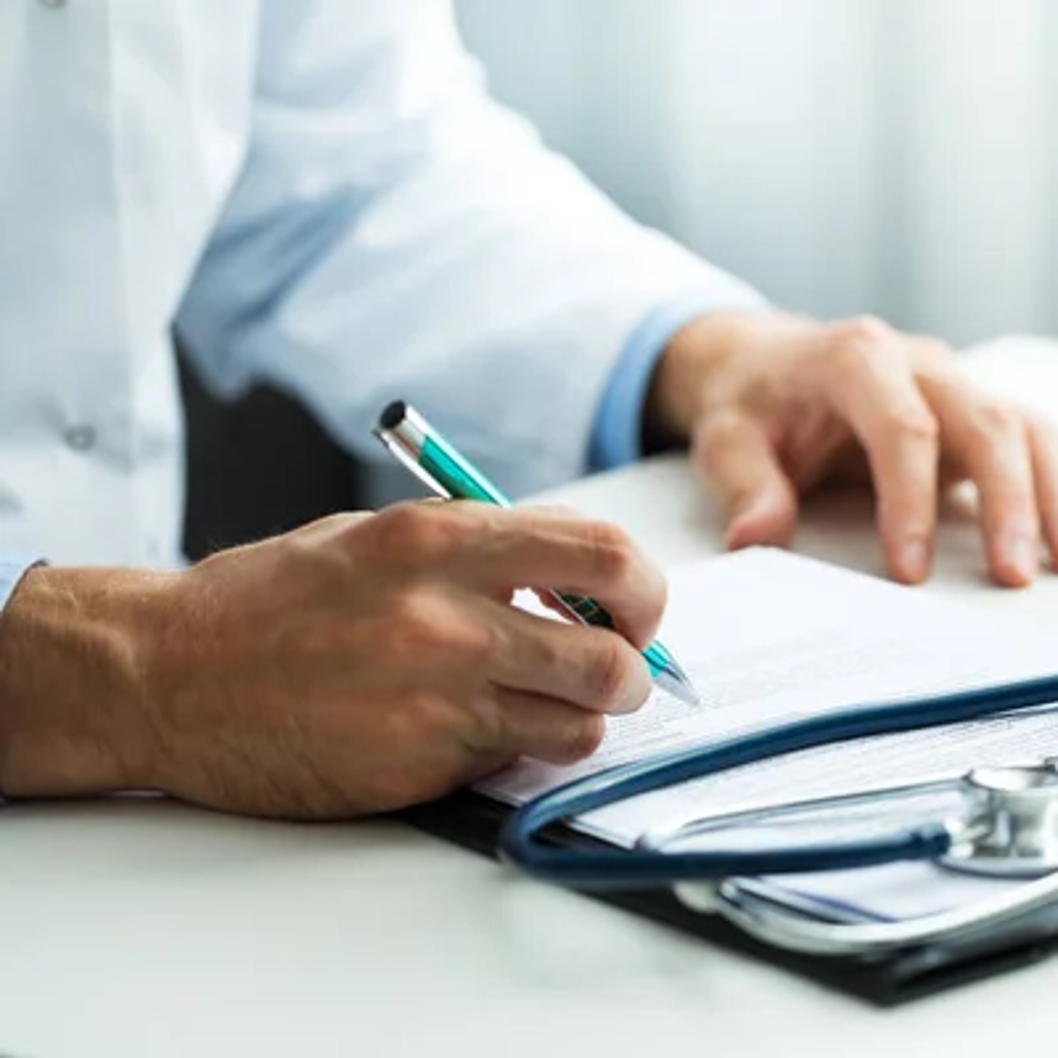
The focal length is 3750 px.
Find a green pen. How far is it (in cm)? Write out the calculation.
Location: (482, 490)
Edges: (384, 411), (699, 702)
Span in the image = sqrt((699 - 384)^2 + (702 - 411)^2) = 429 px
True span ≈ 12.4 cm
Distance = focal length * true span / span in the image = 3750 * 12.4 / 429 = 108.4 cm
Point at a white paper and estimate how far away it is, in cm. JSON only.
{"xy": [853, 662], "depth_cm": 114.8}
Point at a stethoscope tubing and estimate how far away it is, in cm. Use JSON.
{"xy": [953, 712], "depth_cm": 108.0}
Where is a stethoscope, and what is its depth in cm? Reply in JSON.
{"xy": [985, 815], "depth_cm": 98.8}
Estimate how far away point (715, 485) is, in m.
1.41
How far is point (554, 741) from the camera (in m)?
1.06
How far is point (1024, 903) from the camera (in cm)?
95.5
